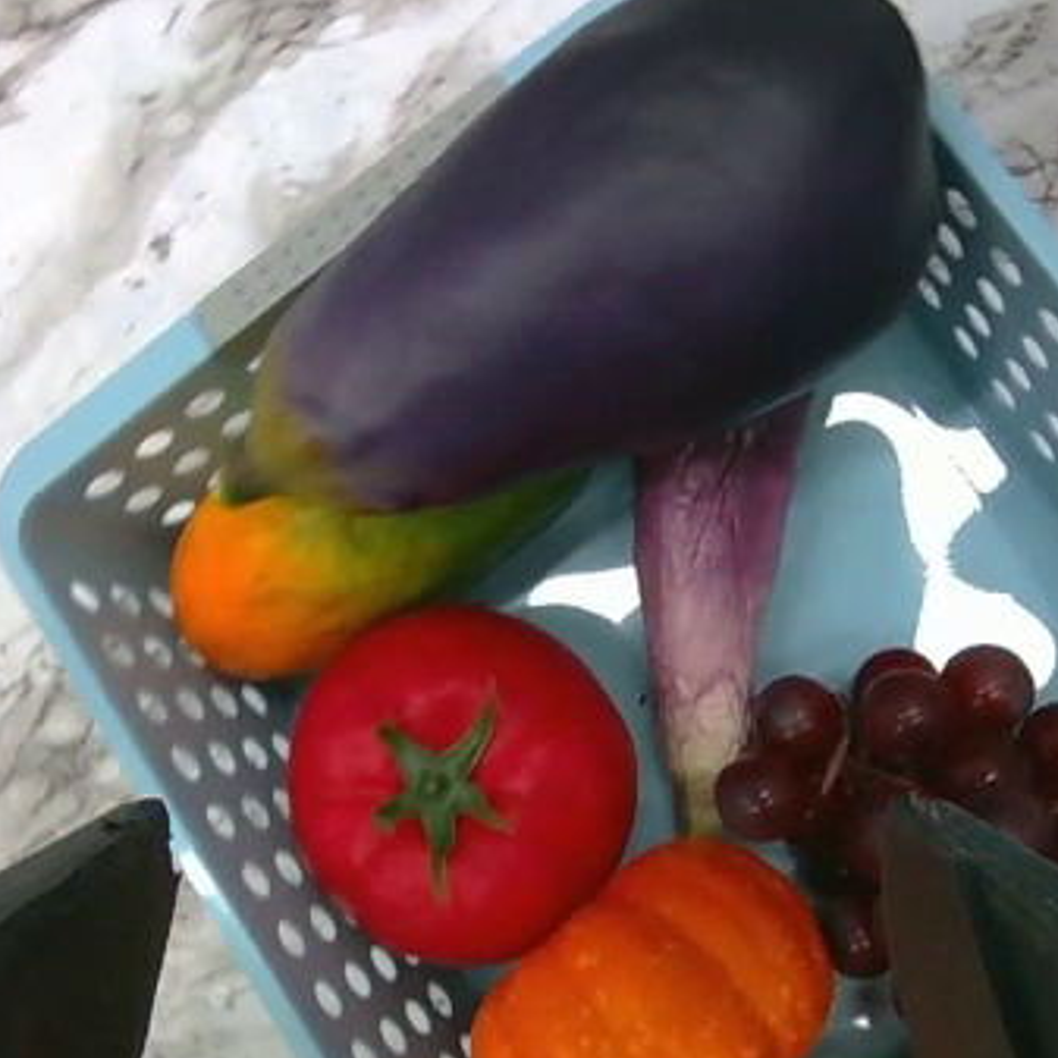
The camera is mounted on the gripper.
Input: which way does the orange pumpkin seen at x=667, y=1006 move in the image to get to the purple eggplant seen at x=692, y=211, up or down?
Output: up
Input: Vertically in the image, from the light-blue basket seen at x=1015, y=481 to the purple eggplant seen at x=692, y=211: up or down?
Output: up
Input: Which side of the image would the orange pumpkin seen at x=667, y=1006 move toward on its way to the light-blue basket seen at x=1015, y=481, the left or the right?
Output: right
